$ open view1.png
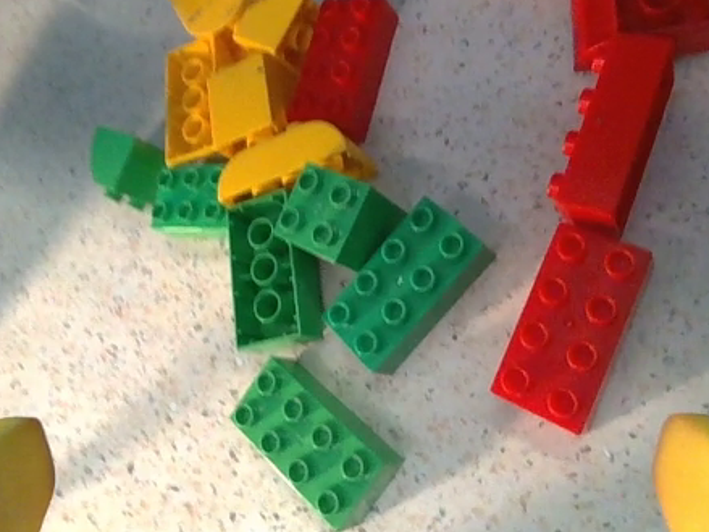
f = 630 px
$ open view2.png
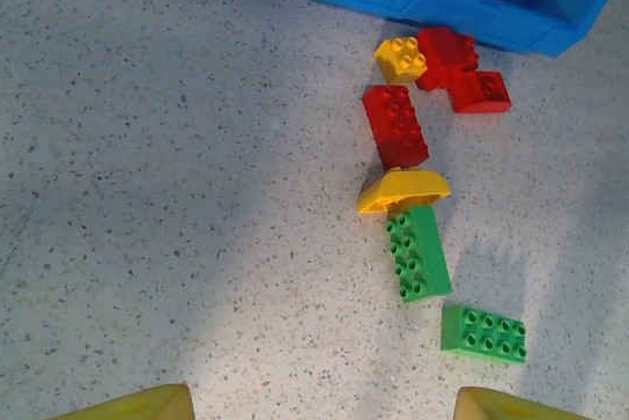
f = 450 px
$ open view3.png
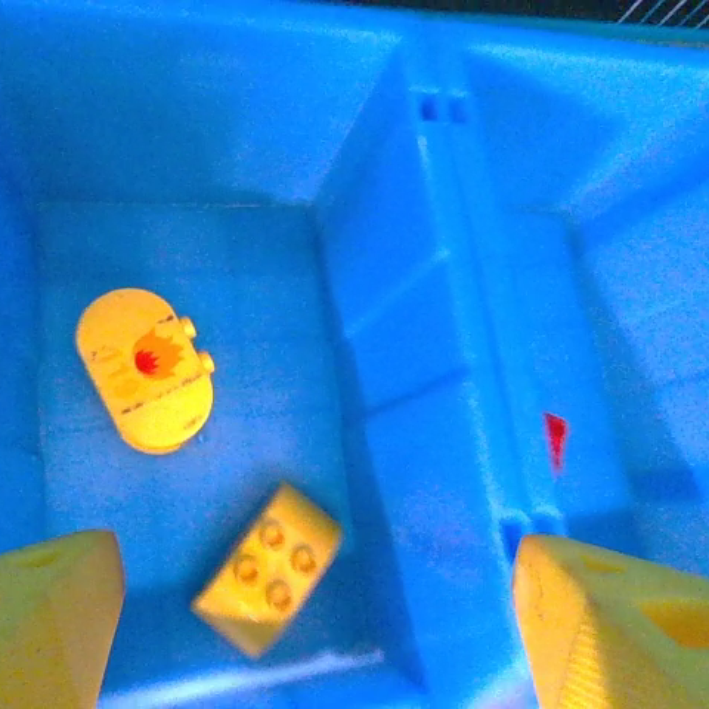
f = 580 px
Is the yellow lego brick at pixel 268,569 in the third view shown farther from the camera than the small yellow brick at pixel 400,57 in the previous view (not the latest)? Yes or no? No
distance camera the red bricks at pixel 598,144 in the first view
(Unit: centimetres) 20.7 cm
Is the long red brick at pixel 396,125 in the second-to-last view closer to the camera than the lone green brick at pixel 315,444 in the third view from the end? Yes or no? No
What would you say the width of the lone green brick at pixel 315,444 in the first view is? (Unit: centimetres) 3.5 cm
